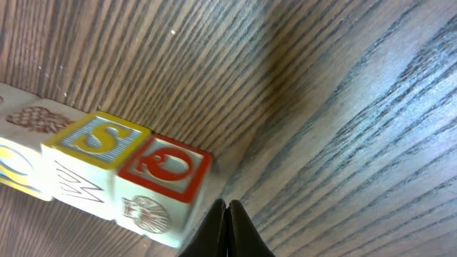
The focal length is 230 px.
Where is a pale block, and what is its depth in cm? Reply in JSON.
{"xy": [31, 124], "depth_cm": 9.7}
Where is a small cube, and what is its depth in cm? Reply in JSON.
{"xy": [159, 178], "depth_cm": 8.8}
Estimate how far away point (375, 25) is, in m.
0.07
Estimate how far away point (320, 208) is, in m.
0.11
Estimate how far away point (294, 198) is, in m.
0.11
